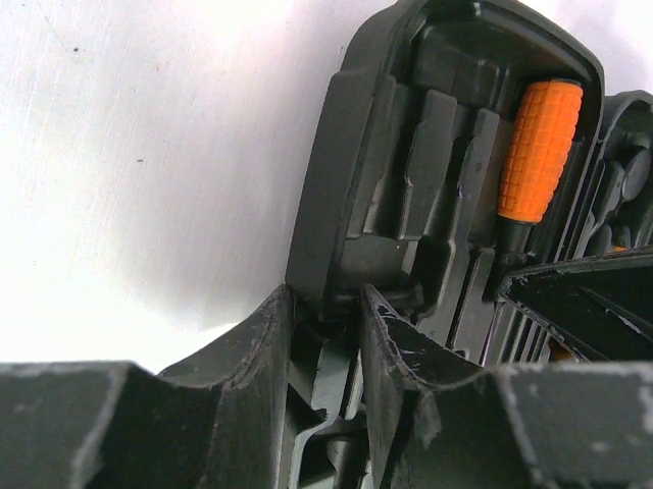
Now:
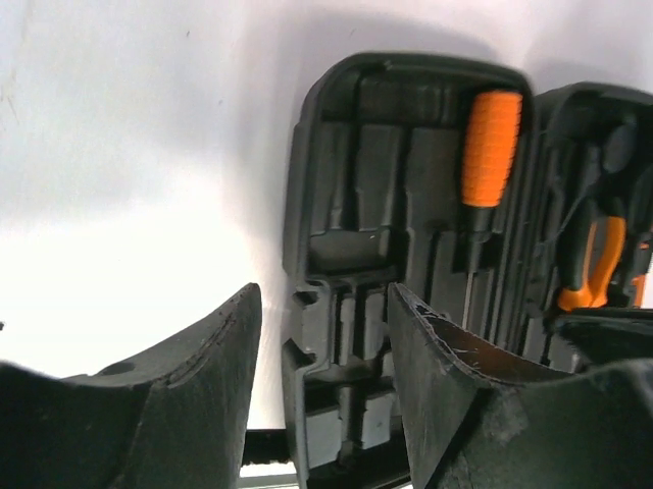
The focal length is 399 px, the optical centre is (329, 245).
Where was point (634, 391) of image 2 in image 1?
on the gripper
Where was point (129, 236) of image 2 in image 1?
out of view
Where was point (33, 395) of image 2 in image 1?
on the gripper
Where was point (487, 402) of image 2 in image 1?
on the gripper
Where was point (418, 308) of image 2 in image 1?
on the gripper
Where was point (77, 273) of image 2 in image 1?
out of view
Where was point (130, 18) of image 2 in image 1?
out of view
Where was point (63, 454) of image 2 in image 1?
on the gripper
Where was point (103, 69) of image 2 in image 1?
out of view
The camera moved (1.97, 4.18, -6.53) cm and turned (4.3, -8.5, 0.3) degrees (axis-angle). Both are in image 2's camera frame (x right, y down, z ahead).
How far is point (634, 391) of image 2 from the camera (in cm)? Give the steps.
Match in image 1: it moves with the camera, so can't triangulate
Depth by eye ≈ 3.4 cm
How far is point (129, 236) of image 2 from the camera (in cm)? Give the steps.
Match in image 1: out of view, so can't triangulate
Depth by eye ≈ 17.7 cm
